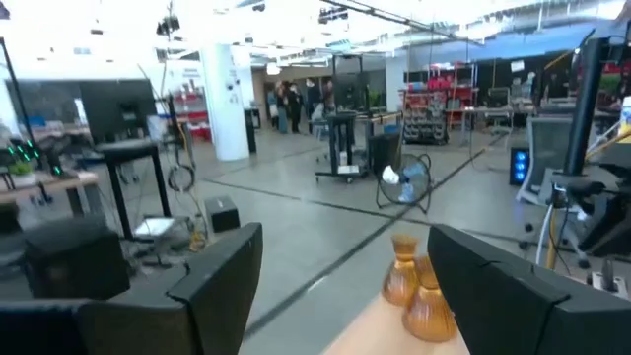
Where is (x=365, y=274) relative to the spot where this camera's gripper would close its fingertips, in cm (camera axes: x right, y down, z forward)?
(33.2, 66.6, 222.1)

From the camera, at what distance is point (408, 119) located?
5.562m

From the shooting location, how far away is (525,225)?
2.780 meters

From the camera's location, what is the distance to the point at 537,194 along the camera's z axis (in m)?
2.342

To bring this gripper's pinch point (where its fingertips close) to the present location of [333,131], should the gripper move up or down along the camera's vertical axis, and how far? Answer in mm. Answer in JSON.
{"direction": "up", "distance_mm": 720}

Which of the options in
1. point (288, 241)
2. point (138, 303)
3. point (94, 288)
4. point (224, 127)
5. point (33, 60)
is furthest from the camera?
point (224, 127)

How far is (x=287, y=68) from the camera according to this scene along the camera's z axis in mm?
5976

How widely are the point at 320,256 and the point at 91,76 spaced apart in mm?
4278

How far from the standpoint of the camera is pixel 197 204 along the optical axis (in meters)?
3.763

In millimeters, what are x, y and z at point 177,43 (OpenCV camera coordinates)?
(-2250, -2193, 5081)

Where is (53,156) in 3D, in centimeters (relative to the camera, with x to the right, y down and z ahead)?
(-206.4, -19.1, 246.3)

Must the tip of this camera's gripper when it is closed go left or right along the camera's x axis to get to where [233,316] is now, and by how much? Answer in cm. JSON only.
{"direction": "left", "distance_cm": 3.2}

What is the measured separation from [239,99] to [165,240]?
339.0 cm

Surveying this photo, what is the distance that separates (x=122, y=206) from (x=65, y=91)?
7.902 ft

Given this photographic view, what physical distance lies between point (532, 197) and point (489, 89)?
12.012 feet

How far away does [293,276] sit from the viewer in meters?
2.375

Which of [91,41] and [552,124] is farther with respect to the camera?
[91,41]

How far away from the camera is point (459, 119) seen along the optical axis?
5776mm

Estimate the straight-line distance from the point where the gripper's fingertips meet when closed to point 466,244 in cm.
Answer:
3.8

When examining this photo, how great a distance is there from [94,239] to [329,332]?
1.651 metres

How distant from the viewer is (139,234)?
293.1 cm

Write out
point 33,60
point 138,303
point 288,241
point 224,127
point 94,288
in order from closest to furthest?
point 138,303
point 94,288
point 288,241
point 33,60
point 224,127

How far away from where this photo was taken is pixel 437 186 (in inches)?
158.07

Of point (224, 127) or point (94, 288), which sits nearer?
point (94, 288)

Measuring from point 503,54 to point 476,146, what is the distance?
1566 mm

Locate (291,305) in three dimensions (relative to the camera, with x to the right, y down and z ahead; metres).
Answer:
(-0.174, 0.803, 2.058)

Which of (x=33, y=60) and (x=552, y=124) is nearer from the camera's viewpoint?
(x=552, y=124)
